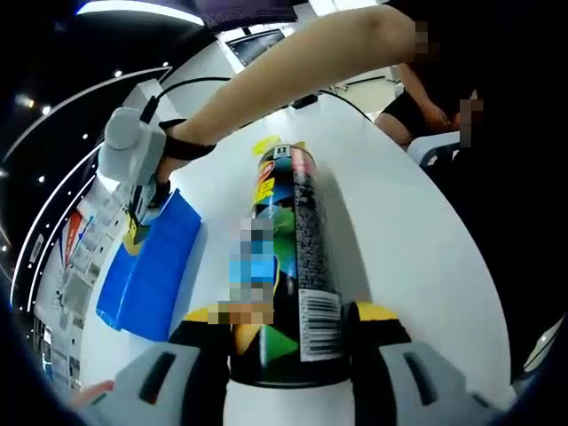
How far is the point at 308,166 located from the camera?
0.544ft

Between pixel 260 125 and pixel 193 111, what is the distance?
187.41 inches

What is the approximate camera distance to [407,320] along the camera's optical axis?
95 millimetres

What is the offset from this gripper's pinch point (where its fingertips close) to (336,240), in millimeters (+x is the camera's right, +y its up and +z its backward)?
(44, 28, -43)

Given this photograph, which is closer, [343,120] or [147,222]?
[147,222]

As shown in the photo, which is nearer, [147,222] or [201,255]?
[147,222]

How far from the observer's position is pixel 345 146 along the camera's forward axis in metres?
0.268

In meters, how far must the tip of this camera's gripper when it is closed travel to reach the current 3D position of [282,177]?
0.083

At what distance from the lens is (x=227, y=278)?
7.53 inches

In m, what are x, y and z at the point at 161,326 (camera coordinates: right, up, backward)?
(-0.159, -0.135, -0.160)

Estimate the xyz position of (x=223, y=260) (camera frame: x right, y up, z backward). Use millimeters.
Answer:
(-82, -53, -213)

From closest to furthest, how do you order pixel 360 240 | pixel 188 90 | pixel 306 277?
pixel 306 277 → pixel 360 240 → pixel 188 90

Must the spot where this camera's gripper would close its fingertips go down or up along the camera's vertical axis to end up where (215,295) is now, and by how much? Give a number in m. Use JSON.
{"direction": "down", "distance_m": 0.036}

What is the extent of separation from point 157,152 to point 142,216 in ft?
0.292

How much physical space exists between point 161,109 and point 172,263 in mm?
4532

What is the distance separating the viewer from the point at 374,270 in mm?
133

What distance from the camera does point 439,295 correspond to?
0.094 meters

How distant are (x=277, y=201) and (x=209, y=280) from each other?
14.4 cm

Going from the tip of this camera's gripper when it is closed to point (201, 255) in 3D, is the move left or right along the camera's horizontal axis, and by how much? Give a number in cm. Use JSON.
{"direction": "left", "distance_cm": 12.4}

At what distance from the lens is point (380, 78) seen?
9.948 ft

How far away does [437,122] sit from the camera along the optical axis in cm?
48.6

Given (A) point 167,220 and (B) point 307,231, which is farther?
(A) point 167,220

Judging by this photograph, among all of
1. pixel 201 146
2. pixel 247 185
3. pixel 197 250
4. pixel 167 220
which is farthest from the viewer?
pixel 247 185

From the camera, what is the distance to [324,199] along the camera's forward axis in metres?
0.210

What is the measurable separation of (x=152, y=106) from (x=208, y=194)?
0.245 m

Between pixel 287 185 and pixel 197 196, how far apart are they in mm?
331

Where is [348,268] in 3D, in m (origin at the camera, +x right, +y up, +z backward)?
(0.047, -0.042, -0.144)
